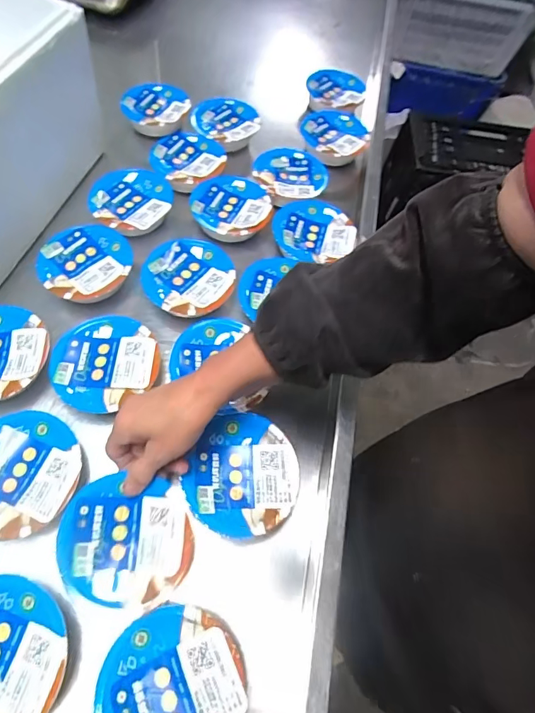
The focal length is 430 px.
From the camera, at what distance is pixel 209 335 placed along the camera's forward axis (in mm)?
502

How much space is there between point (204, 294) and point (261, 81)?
94.2 cm

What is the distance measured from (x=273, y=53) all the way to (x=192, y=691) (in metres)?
1.262

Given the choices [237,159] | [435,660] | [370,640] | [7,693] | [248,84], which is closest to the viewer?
[7,693]

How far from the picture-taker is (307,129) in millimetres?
707

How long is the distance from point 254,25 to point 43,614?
46.85 inches

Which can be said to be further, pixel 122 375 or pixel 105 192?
pixel 105 192

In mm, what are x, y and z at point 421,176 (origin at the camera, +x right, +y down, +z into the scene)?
(389, -464, 1080)

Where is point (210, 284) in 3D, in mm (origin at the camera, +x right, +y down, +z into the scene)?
(-75, -95, 537)

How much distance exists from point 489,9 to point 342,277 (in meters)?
1.898

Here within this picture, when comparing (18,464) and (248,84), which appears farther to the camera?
(248,84)

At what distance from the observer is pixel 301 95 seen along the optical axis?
4.100 ft

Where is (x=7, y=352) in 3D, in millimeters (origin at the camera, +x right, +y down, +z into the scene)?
(-295, -6, 461)

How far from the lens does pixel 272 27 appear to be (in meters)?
0.962

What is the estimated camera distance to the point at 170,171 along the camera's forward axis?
0.613 meters

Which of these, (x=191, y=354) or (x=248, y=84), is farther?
(x=248, y=84)

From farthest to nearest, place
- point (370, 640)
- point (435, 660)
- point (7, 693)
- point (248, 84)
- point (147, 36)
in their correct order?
point (248, 84) > point (147, 36) > point (370, 640) > point (435, 660) > point (7, 693)

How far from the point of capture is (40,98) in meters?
0.519

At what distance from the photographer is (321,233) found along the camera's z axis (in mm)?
606

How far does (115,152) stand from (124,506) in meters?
0.566

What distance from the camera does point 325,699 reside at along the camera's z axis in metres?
0.386

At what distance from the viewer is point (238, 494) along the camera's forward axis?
1.436ft

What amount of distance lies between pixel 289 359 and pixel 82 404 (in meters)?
0.233
